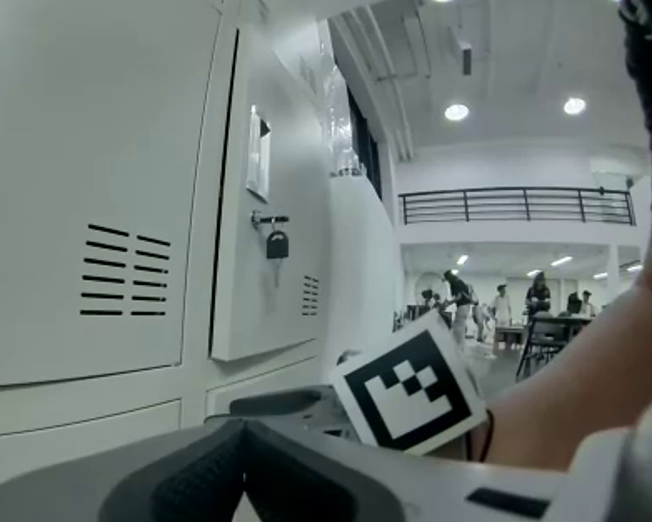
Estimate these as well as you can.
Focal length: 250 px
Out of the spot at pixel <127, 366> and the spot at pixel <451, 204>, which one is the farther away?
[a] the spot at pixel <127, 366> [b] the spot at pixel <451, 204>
[b]
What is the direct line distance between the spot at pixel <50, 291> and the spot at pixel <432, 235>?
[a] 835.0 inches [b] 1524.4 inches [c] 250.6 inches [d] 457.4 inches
[c]
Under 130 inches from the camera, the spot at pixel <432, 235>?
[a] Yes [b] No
[b]
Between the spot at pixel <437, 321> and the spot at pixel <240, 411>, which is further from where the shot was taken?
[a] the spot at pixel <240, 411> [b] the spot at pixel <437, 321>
[a]
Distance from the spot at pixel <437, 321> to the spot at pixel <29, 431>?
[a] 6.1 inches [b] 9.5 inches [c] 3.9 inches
[b]
